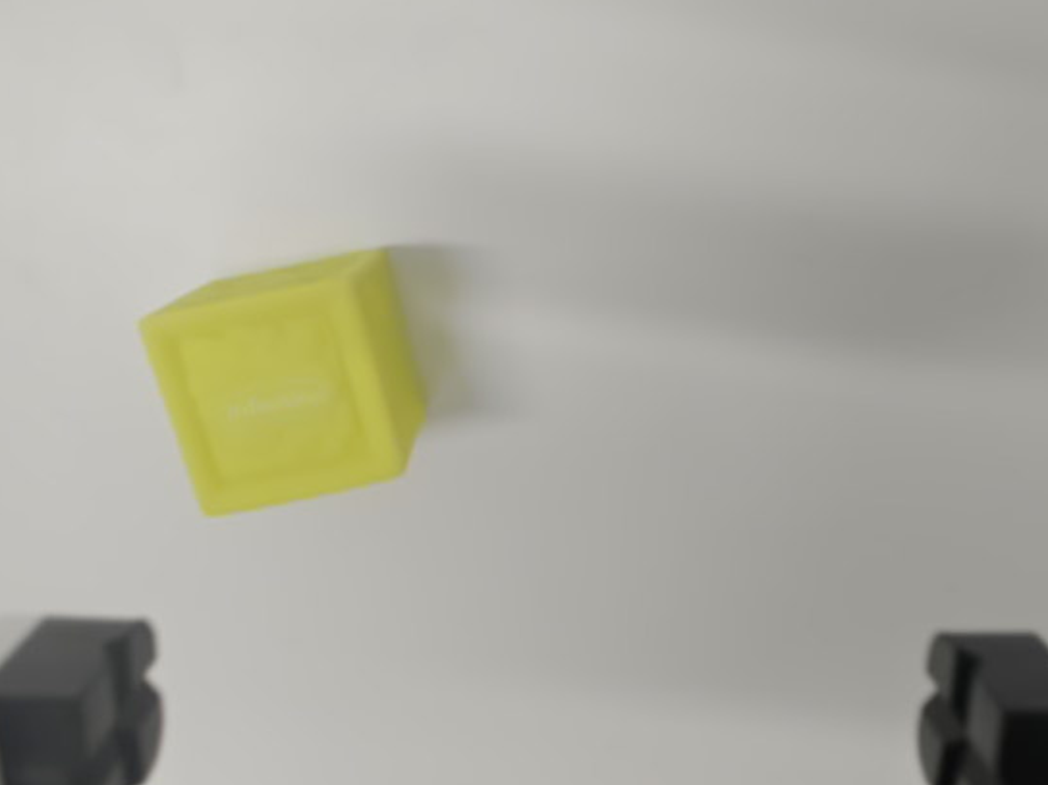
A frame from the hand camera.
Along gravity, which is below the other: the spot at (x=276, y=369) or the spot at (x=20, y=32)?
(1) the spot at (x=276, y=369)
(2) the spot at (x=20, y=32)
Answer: 2
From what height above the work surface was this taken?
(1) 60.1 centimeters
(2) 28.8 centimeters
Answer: 2
